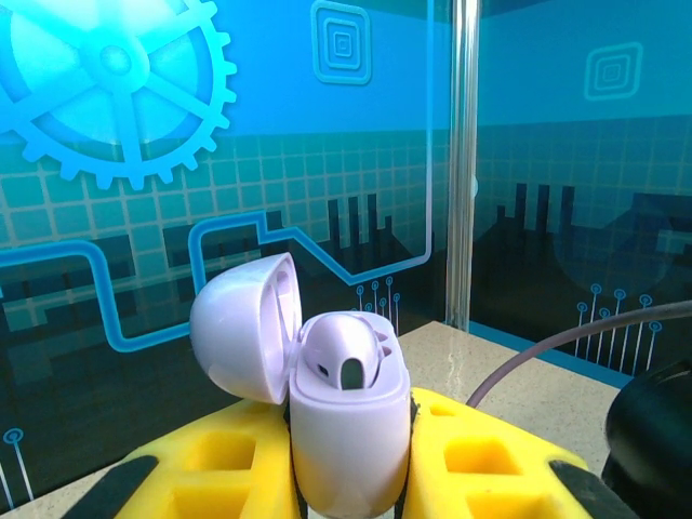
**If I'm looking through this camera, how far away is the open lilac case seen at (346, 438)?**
about 6.3 cm

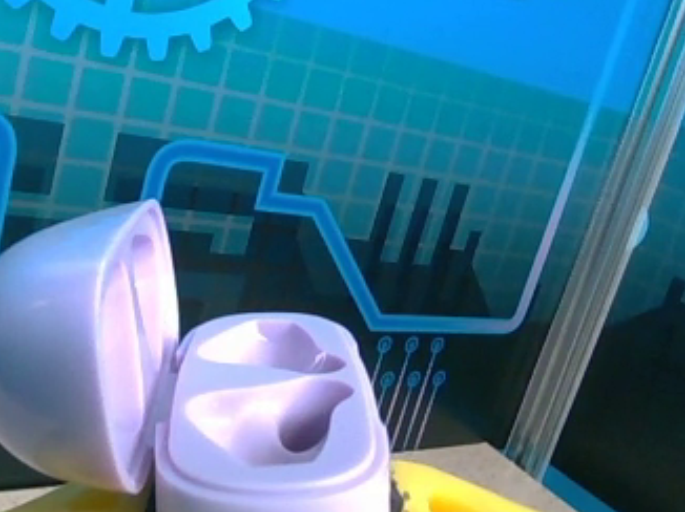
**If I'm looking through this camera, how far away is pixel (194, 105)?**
about 60.6 cm

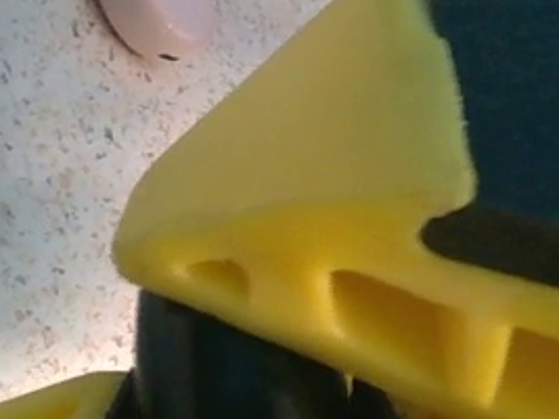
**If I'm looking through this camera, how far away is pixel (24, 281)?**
about 18.3 cm

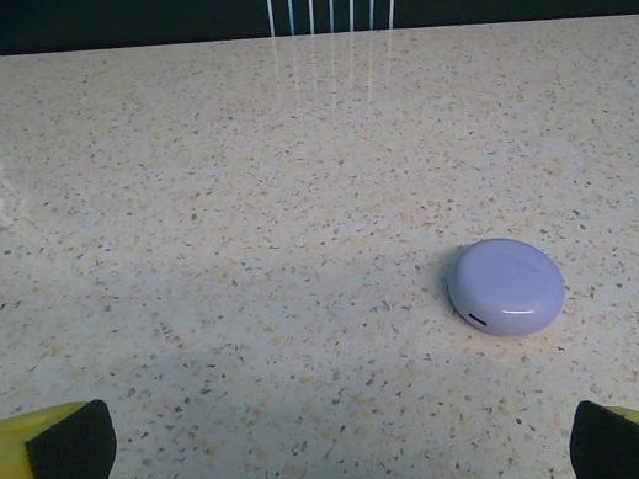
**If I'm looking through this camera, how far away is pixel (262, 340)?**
about 21.1 cm

